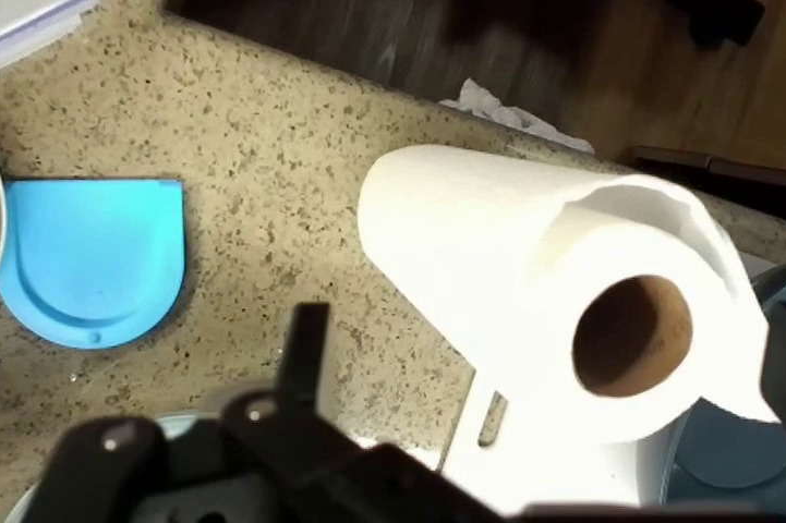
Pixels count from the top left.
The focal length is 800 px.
Is a rightward move in the image the correct choice for getting from the white paper towel roll to the blue lid?

no

If a robot mixed up left and right and fetched what it thought was the right one of the blue lid and the white paper towel roll in this image, which would it bring, the white paper towel roll or the blue lid?

the blue lid

Would the blue lid take up less of the picture if it were relocated to the white paper towel roll's position?

no

If a flash went off at the camera, which object would its light reach last, the blue lid or the white paper towel roll?

the blue lid

